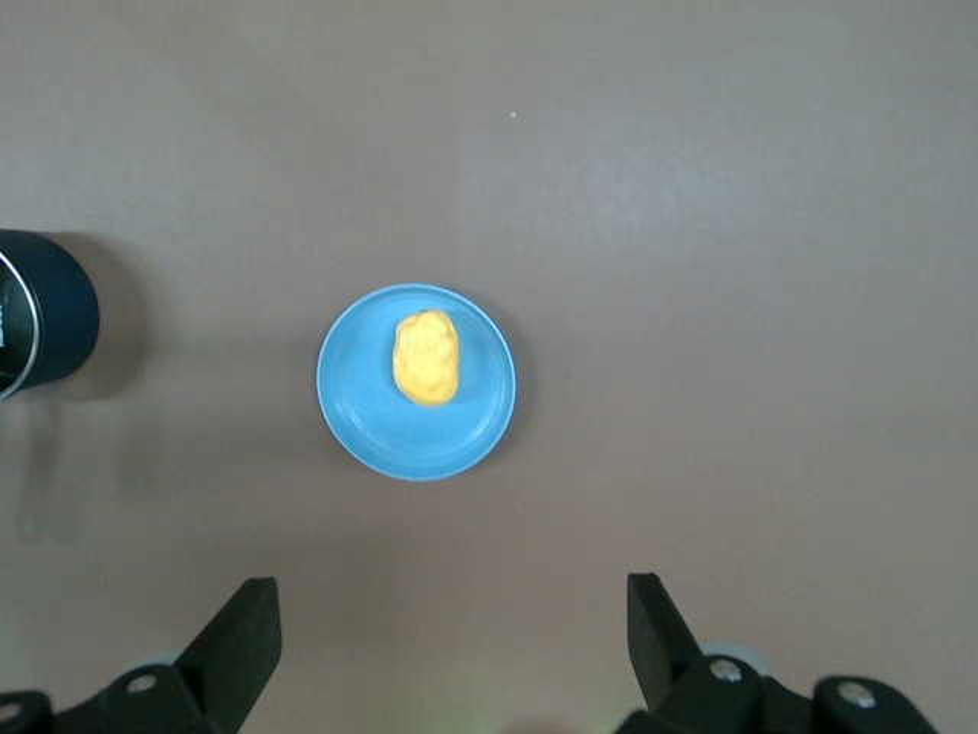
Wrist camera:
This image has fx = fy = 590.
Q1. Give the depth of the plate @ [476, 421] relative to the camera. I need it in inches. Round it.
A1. Its depth is about 24 inches.

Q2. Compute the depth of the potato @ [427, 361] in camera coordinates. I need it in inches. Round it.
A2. About 21 inches from the camera.

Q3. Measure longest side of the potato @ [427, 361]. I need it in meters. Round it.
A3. About 0.09 meters, I think.

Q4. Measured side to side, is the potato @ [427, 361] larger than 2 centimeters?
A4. yep

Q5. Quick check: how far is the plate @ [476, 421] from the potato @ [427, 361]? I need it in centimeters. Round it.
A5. roughly 9 centimeters

